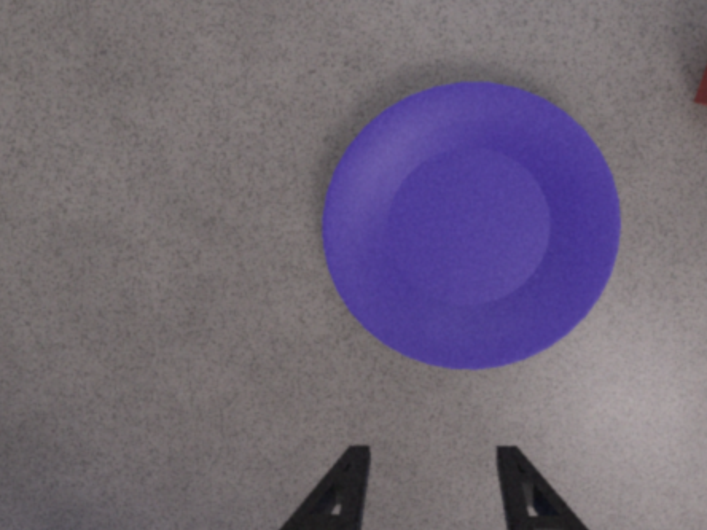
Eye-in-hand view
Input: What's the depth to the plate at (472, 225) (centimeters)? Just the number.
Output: 36.3
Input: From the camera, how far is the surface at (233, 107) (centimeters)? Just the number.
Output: 36.2
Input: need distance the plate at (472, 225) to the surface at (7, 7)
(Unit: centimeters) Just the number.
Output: 30.4
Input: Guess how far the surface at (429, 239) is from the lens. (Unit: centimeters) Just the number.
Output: 36.9
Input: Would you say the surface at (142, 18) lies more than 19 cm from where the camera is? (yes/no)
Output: Yes
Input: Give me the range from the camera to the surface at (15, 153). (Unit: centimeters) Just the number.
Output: 38.8
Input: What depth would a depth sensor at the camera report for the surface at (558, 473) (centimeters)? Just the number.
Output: 41.3
